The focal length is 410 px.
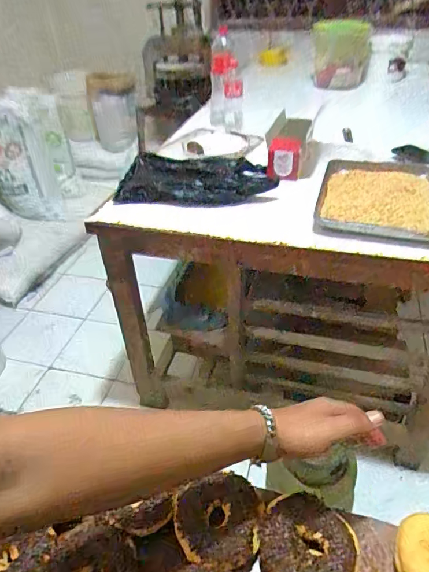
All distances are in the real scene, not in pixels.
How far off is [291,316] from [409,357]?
1.097 ft

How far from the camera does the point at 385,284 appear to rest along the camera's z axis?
0.993 metres

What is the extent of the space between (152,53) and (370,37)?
1.151 metres

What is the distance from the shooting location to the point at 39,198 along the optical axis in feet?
8.871

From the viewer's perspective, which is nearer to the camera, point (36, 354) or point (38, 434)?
point (38, 434)

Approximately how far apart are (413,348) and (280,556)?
827mm

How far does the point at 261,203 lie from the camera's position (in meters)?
1.144

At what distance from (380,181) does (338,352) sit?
1.648 feet

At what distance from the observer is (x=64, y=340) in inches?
80.20

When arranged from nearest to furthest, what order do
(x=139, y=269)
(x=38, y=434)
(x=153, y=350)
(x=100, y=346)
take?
(x=38, y=434)
(x=139, y=269)
(x=153, y=350)
(x=100, y=346)

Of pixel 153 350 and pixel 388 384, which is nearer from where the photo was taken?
pixel 388 384

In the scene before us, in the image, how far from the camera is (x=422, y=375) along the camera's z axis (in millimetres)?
1146

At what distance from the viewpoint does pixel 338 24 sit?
2.046m

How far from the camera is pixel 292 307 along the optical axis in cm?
115.8

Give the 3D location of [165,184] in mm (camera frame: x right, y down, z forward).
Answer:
(-143, -293, 1185)

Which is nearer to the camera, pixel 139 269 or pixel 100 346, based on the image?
pixel 139 269

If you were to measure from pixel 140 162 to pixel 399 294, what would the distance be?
2.715 feet

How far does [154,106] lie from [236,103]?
3.408ft

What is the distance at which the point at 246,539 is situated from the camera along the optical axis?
0.429 meters

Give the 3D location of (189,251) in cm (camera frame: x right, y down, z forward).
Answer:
(-6.7, -9.1, 108.3)

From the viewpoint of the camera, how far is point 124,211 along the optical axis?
1.177m

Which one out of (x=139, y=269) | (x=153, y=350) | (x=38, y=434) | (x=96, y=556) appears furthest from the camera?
(x=153, y=350)

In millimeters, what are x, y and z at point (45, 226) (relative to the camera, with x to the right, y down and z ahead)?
(-1107, -391, 2675)
